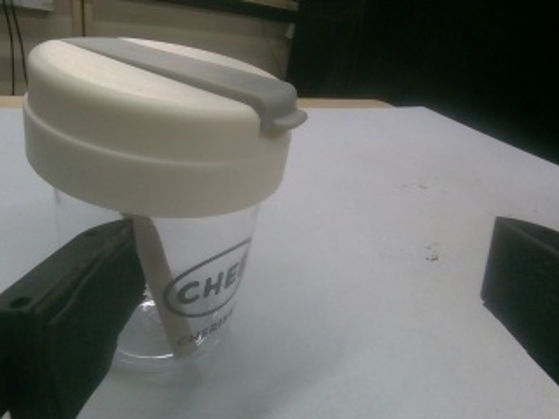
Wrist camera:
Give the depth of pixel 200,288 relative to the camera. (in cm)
13.2
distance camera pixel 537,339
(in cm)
7.8
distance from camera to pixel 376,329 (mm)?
210
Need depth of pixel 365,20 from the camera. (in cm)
127.2
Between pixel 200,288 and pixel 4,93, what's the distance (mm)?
1425
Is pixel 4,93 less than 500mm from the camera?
no
